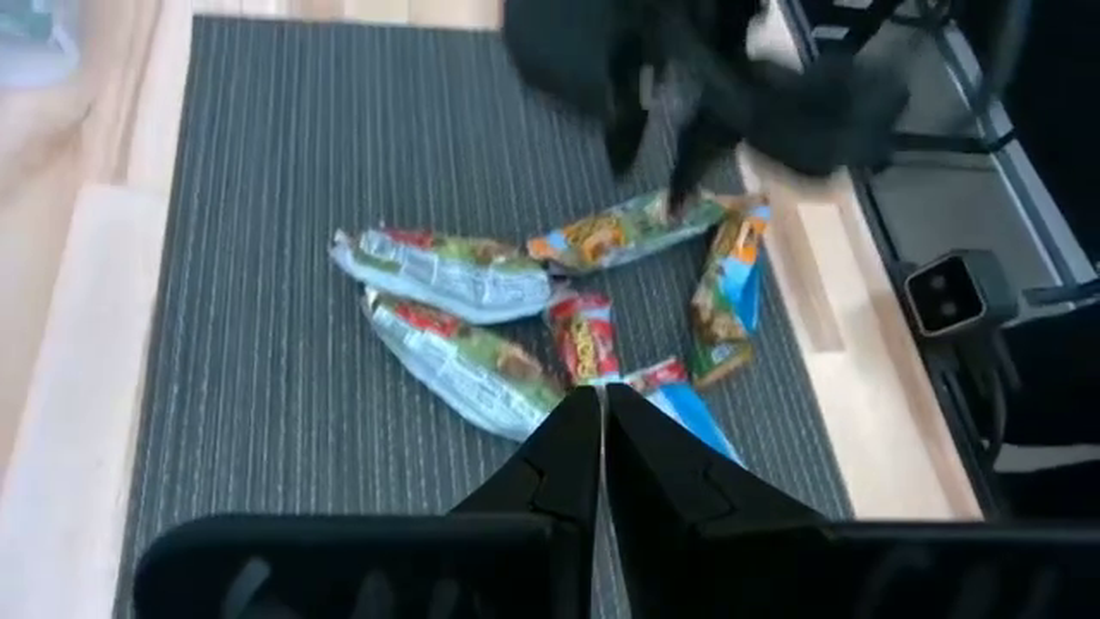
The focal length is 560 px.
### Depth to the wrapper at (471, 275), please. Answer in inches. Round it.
12 in.

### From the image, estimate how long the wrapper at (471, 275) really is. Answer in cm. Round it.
11 cm.

